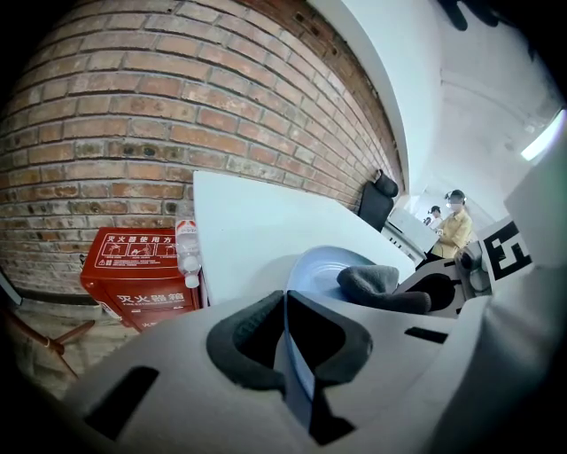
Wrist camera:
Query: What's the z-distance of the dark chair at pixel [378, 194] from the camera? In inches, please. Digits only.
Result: 40.6
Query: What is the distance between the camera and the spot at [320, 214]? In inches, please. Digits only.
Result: 18.8
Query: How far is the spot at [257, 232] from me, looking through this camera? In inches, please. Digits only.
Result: 8.9
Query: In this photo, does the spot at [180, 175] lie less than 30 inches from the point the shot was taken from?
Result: Yep
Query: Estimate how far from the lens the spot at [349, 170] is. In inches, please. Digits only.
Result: 30.6
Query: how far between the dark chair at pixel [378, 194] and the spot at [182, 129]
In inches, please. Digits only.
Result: 53.5
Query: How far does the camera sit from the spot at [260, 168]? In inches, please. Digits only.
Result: 18.6
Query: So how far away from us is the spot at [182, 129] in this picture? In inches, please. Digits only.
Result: 10.4
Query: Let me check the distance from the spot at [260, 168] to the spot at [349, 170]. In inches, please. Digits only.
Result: 24.0
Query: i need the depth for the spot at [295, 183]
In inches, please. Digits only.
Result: 24.0
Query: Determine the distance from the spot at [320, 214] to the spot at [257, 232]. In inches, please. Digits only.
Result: 12.4
